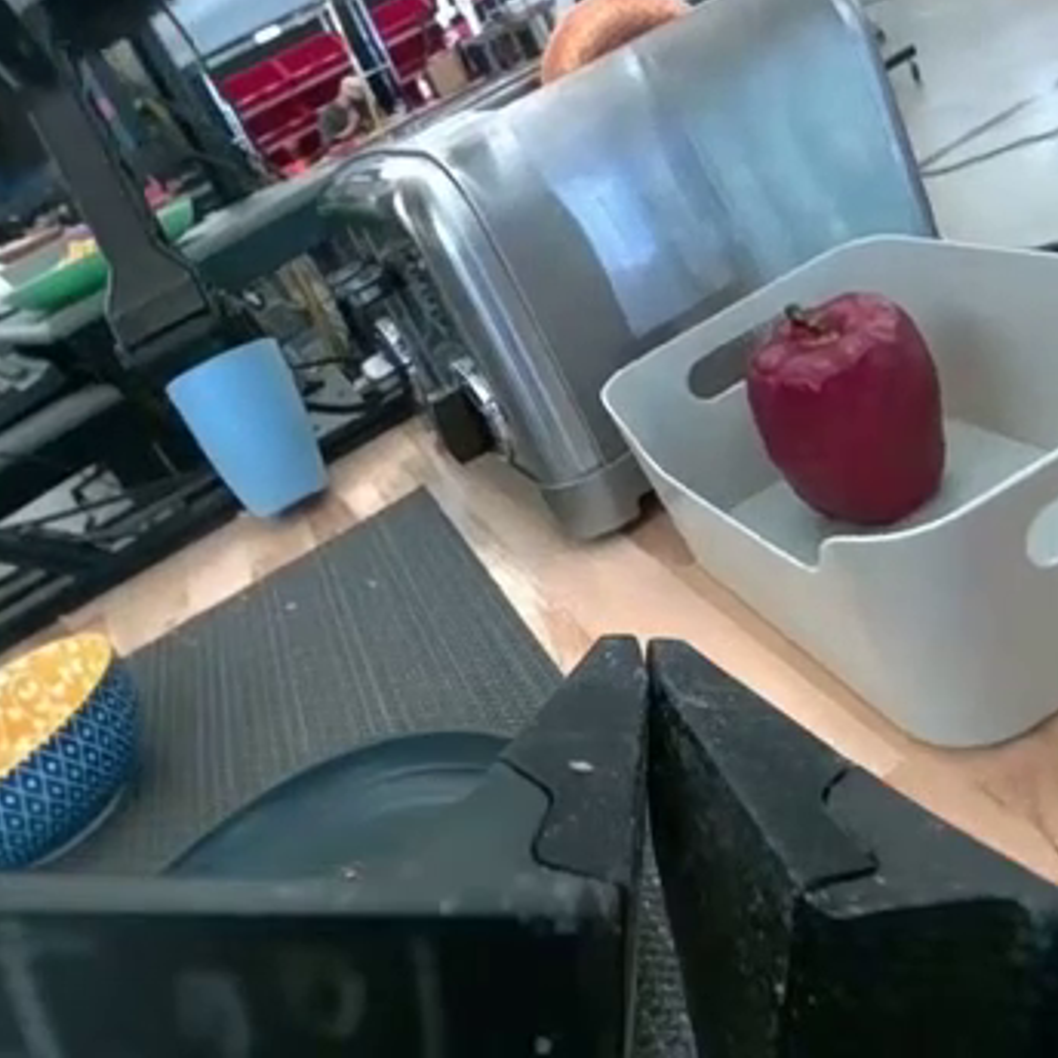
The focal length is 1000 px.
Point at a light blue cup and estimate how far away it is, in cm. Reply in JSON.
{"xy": [235, 395], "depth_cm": 65.8}
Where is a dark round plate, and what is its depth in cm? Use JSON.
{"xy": [342, 816], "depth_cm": 34.3}
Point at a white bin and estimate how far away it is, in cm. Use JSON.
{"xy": [973, 610], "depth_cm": 24.3}
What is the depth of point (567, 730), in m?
0.08
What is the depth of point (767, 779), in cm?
7.1
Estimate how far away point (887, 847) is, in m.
0.06
